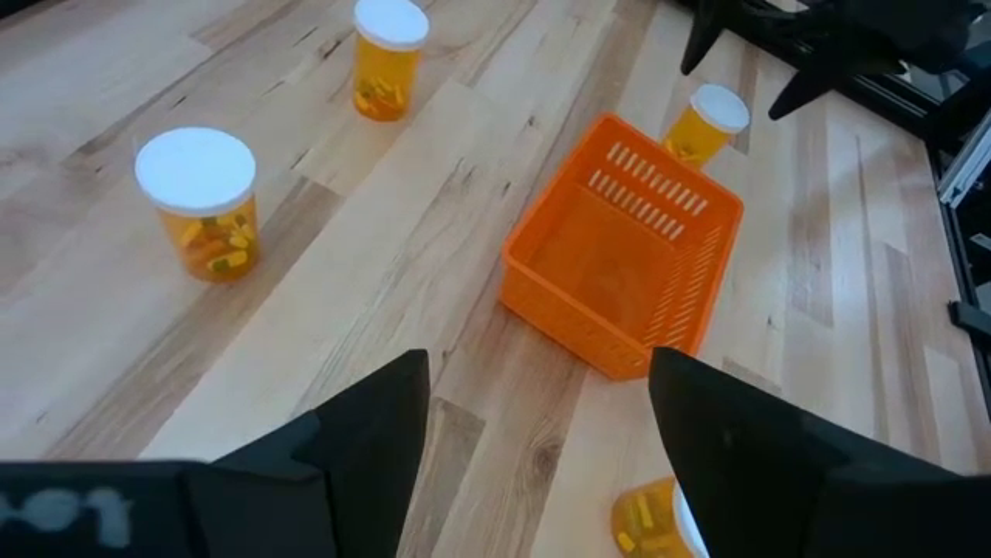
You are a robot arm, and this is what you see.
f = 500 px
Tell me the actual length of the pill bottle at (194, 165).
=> 7.4 cm.
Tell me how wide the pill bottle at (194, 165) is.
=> 4.4 cm.
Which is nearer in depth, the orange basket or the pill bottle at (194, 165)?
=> The pill bottle.
